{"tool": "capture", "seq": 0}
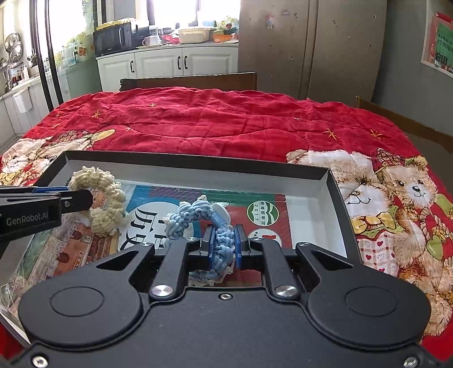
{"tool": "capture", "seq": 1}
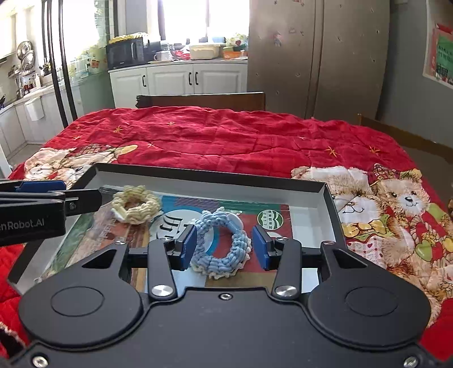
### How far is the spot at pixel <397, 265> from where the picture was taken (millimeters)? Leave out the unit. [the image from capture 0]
138

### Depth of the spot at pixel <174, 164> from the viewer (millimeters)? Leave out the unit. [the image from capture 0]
210

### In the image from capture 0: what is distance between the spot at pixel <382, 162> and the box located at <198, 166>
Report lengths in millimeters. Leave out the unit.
281

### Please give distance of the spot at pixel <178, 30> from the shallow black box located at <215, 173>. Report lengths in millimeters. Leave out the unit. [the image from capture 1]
2178

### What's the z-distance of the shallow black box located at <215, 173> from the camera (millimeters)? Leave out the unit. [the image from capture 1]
251

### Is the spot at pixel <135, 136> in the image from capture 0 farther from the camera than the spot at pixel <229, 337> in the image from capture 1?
Yes

